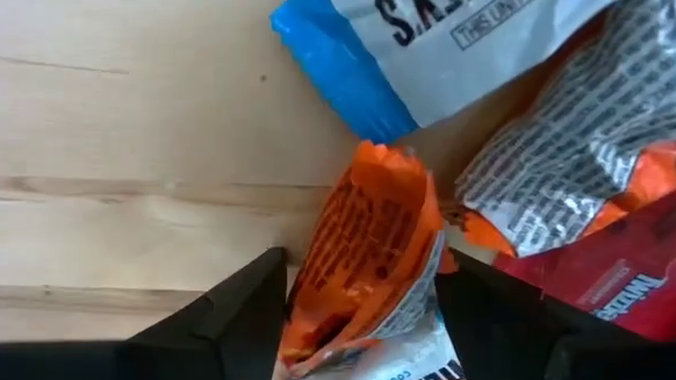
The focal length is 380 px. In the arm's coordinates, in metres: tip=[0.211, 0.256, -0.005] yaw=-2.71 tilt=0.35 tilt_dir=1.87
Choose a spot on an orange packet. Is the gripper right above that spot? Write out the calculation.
Orange packet: at (367, 250)
Going straight down, the gripper lands at: (368, 261)
Gap right in the image ≈ -0.002 m
Gap up in the image ≈ 0.023 m
Image right, in the arm's axes = (cos(yaw), sin(yaw)) = (cos(-2.71), sin(-2.71)) = (-0.908, -0.418)
Image up, in the arm's axes = (-sin(yaw), cos(yaw)) = (0.418, -0.908)
Move = gap right × image right + gap up × image up = -0.002 × (-0.908, -0.418) + 0.023 × (0.418, -0.908) = (0.011, -0.020) m
Target = tip + move = (0.211, 0.256) + (0.011, -0.020) = (0.222, 0.236) m
Length of the move = √(0.011² + (-0.020)²) = 0.023 m
Lined up (within 0.02 m)? 0.023 ≥ 0.02, so no
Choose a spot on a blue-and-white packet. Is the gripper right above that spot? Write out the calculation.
Blue-and-white packet: at (440, 35)
Going straight down, the gripper lands at: (368, 261)
Gap right in the image ≈ 0.007 m
Gap up in the image ≈ 0.066 m
Image right, in the arm's axes = (cos(yaw), sin(yaw)) = (cos(-2.71), sin(-2.71)) = (-0.908, -0.418)
Image up, in the arm's axes = (-sin(yaw), cos(yaw)) = (0.418, -0.908)
Move = gap right × image right + gap up × image up = 0.007 × (-0.908, -0.418) + 0.066 × (0.418, -0.908) = (0.021, -0.063) m
Target = tip + move = (0.211, 0.256) + (0.021, -0.063) = (0.232, 0.193) m
Length of the move = √(0.021² + (-0.063)²) = 0.066 m
Lined up (within 0.02 m)? 0.066 ≥ 0.02, so no
